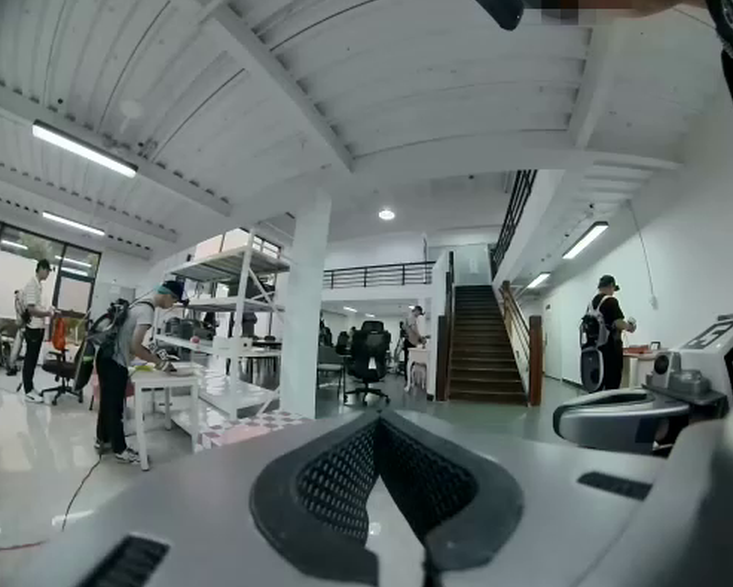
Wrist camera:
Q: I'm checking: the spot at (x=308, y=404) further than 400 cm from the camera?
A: No.
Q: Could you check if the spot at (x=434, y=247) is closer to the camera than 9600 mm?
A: Yes.
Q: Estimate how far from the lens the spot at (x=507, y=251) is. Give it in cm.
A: ~402.0 cm.
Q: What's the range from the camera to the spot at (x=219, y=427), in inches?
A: ~38.3 in.
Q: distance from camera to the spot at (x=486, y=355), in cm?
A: ~363.7 cm.
